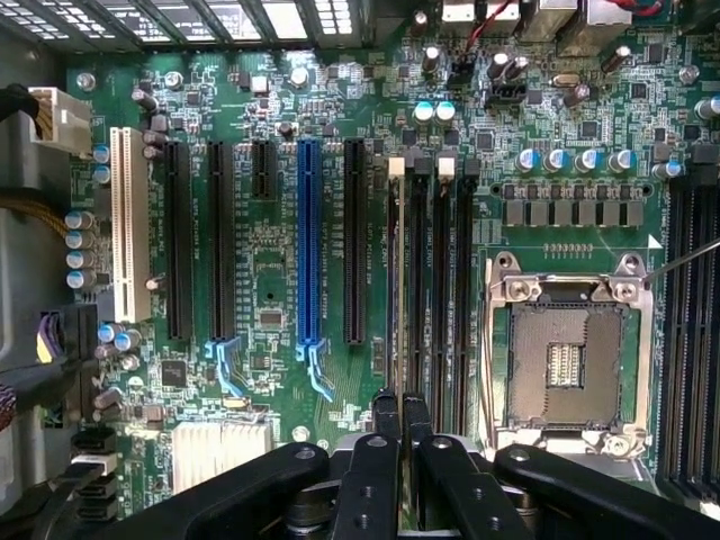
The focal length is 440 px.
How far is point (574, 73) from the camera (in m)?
0.193
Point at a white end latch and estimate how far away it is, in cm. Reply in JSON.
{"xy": [396, 165], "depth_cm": 18.1}
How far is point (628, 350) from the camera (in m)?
0.198
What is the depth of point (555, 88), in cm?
19.4
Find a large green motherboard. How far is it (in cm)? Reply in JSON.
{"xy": [271, 258], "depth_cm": 20.5}
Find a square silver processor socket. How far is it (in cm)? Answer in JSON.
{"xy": [566, 359], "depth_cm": 19.9}
